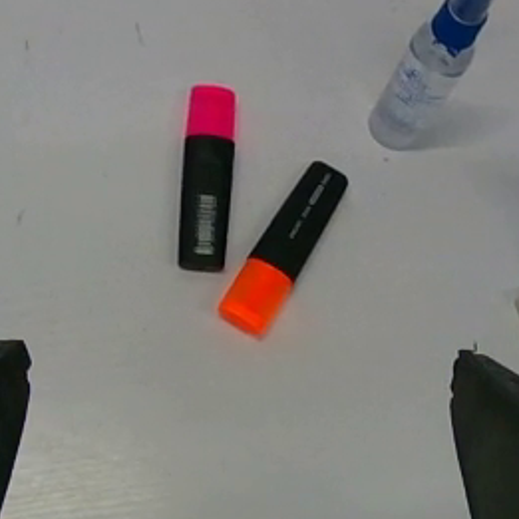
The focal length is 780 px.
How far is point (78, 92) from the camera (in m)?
0.429
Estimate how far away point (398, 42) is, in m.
0.481
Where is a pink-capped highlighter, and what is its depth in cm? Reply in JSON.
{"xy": [211, 110], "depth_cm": 42.2}
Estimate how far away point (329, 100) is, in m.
0.457
